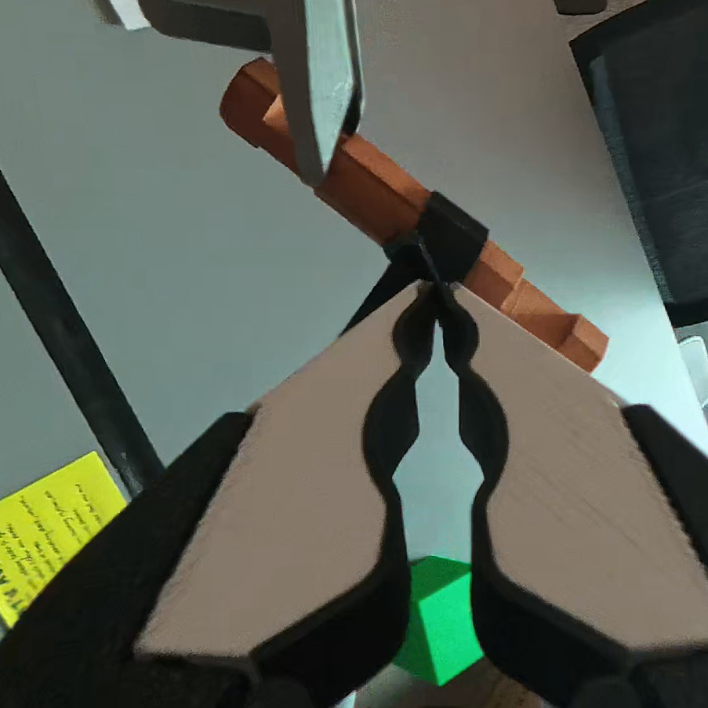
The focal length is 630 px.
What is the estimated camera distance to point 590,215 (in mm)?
660

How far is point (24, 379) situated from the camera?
38.4cm

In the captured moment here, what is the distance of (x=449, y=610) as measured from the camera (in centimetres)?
43.5

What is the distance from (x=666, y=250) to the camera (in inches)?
35.83

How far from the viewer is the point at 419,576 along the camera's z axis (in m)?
0.471

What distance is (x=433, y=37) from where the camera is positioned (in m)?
0.570

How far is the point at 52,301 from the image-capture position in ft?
1.300

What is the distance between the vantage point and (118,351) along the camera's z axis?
41.0cm

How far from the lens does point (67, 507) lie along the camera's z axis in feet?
1.270
